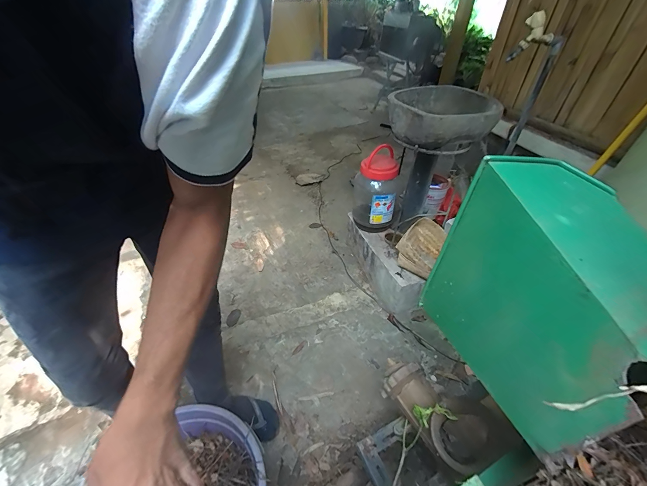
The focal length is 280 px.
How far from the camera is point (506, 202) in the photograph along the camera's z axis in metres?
0.30

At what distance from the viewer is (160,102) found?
218mm

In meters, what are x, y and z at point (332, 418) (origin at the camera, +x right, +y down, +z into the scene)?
(0.030, 0.622, 1.011)

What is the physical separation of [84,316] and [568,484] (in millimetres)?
655

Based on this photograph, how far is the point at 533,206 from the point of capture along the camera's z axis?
28.5cm

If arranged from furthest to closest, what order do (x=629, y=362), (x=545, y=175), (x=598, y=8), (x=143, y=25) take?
(x=598, y=8) > (x=545, y=175) > (x=629, y=362) > (x=143, y=25)

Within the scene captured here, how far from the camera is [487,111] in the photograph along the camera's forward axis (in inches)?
39.92

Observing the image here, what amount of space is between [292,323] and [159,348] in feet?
3.29

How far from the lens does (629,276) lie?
245 millimetres

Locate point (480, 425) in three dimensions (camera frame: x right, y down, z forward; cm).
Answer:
(30.1, 35.0, 54.6)

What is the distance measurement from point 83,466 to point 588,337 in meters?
1.34

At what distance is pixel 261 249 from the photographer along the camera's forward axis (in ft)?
5.64

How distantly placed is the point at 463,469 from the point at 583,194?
20.27 inches

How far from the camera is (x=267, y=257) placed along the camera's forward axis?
1.67 metres

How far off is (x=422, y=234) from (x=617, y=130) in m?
0.80

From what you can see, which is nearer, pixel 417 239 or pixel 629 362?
pixel 629 362

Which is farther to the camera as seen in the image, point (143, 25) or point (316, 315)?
point (316, 315)

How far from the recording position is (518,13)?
4.659 feet

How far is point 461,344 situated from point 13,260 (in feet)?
2.06

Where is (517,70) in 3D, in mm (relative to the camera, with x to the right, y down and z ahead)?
(921, -820, 1354)

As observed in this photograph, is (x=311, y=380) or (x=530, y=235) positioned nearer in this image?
(x=530, y=235)

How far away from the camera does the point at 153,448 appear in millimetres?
328

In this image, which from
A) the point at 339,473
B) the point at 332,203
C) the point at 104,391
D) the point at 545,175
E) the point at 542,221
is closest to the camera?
the point at 542,221
